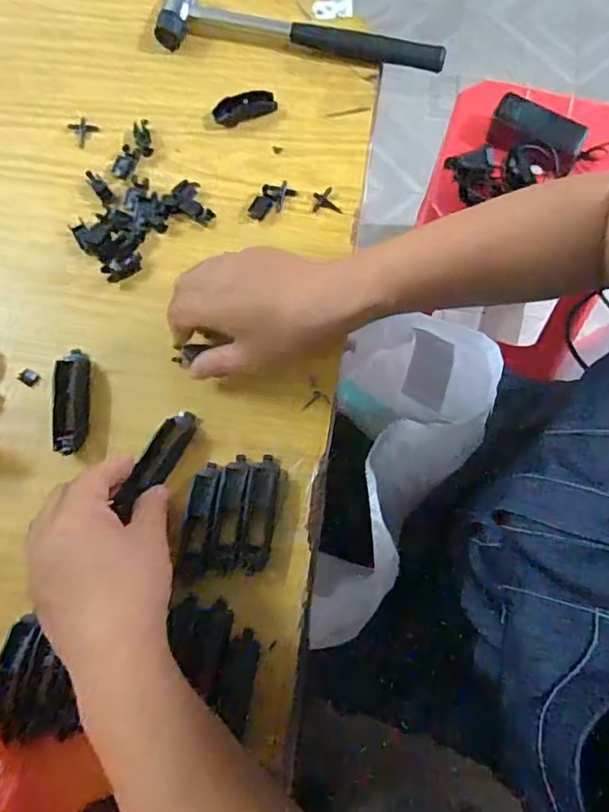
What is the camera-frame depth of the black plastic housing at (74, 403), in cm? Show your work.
Edges: (73, 349), (70, 455)
Physical size parallel to the image plane ≈ 7.2 cm
Apparent size = √((73 − 70)² + (455 − 349)²) = 106 px
Focal length ≈ 540 px
Distance from the camera = focal length × physical size ÷ apparent size = 540 × 7.2 ÷ 106 = 36.7 cm
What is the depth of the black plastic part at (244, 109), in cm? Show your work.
Edges: (212, 118), (274, 96)
Physical size parallel to the image plane ≈ 5.3 cm
Apparent size = √((274 − 212)² + (118 − 96)²) = 66 px
Distance from the camera = focal length × physical size ÷ apparent size = 540 × 5.3 ÷ 66 = 43.4 cm
